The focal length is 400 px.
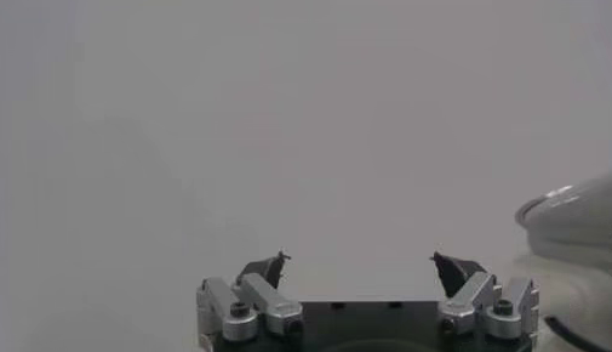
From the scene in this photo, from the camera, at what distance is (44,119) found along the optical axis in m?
0.527

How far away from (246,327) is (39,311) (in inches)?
20.49

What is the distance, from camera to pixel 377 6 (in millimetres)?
504

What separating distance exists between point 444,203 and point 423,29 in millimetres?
228

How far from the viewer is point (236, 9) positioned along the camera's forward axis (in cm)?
50.9

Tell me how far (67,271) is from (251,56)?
1.198 ft

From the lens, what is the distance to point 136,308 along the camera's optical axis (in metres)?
0.540

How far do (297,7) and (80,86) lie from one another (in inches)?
11.47

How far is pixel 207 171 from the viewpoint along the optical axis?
525 millimetres

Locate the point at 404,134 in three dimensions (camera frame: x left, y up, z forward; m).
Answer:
(-0.129, 0.054, 0.512)

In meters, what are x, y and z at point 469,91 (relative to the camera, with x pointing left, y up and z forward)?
(-0.215, 0.111, 0.506)

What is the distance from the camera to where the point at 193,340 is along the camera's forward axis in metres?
0.541

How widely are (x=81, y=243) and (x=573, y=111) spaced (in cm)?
67.0

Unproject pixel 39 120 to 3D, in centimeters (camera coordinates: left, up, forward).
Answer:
(33.5, 7.0, 52.7)

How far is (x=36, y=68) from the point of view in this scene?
52.2 cm

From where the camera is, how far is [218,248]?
531mm

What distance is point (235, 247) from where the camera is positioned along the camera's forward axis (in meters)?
0.530

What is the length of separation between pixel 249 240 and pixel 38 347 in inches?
12.15
